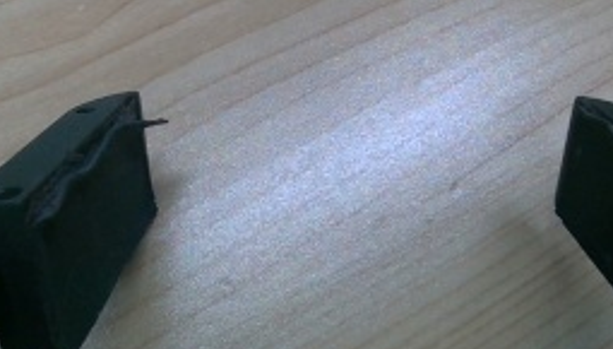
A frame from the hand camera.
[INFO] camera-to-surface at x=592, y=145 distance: 9 centimetres
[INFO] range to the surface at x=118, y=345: 10 centimetres
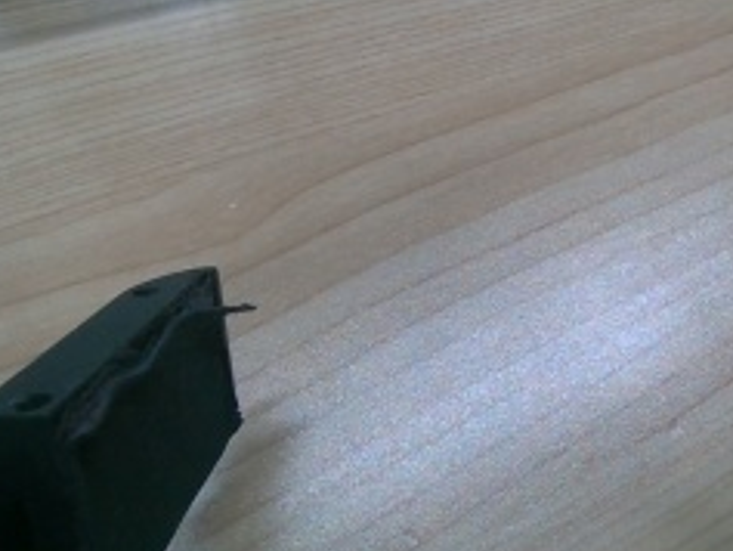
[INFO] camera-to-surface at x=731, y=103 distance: 15 centimetres
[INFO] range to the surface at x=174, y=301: 8 centimetres
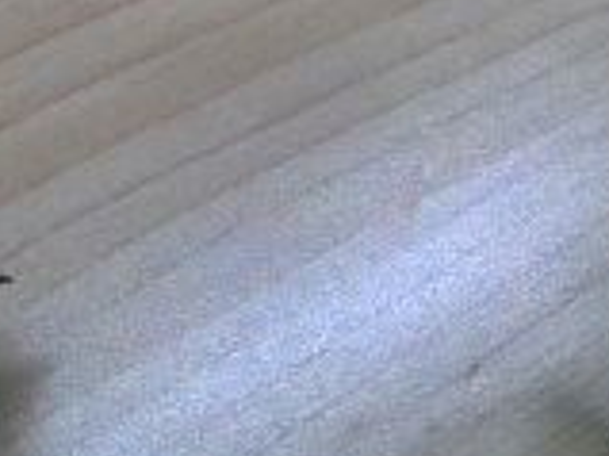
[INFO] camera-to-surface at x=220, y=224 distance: 12 centimetres
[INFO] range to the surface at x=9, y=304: 11 centimetres
